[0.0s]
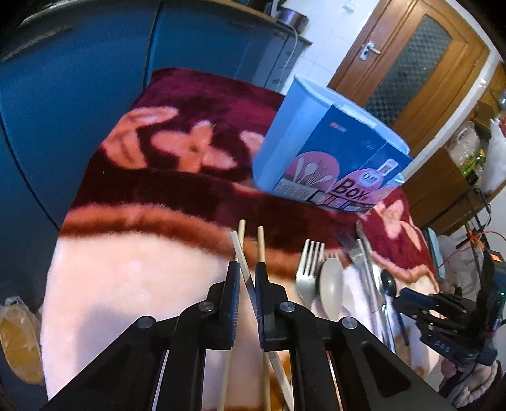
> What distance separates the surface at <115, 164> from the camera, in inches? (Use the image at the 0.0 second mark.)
Roughly 6.6 inches
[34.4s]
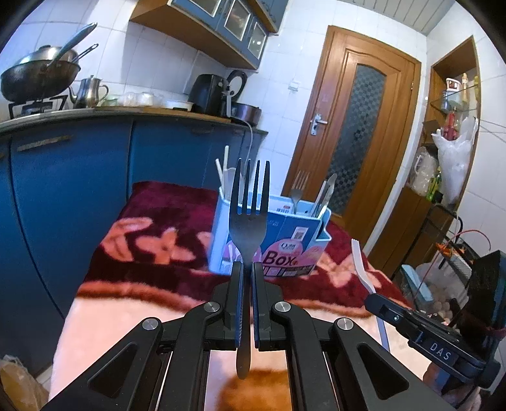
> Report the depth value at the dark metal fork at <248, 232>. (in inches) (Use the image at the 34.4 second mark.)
Roughly 4.9 inches
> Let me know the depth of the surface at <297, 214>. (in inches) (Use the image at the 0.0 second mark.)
Roughly 8.0 inches
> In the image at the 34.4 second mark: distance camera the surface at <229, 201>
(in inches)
Roughly 9.5 inches
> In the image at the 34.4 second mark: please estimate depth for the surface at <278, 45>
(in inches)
Roughly 51.3 inches
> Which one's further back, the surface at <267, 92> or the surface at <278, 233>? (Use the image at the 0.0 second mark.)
The surface at <267, 92>
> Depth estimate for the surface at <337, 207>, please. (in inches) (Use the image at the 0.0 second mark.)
Roughly 9.2 inches
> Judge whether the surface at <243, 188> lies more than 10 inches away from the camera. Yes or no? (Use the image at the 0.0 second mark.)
No
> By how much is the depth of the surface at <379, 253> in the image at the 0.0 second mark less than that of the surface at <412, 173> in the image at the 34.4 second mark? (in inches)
34.1 inches
